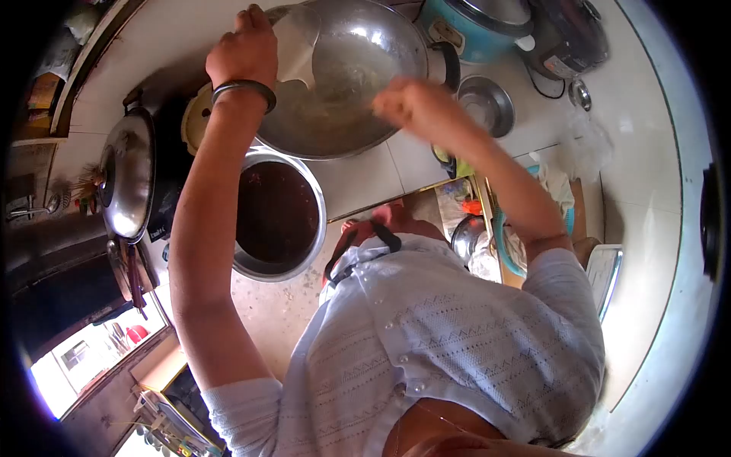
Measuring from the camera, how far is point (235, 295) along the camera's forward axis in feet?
5.444

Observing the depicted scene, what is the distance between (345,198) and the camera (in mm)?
568

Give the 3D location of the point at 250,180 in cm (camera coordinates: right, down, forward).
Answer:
(-27.5, -10.7, 52.1)

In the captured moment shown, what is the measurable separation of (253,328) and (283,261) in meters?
1.492

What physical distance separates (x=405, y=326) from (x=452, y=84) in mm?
342

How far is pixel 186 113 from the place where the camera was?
44.5cm

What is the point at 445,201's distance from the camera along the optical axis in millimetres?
1370

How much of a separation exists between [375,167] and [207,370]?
0.512 metres

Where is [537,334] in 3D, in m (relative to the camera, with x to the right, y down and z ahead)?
(0.164, 0.104, 0.154)

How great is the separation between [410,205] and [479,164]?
121.4 centimetres

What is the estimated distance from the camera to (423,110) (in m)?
0.230

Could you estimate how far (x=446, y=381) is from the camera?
6.30 inches

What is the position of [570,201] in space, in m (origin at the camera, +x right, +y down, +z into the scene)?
(0.568, -0.061, 0.446)

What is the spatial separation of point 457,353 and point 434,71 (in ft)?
1.260

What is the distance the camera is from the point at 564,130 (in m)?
0.522

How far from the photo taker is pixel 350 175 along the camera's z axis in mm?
559

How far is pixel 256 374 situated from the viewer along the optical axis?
19.7 centimetres
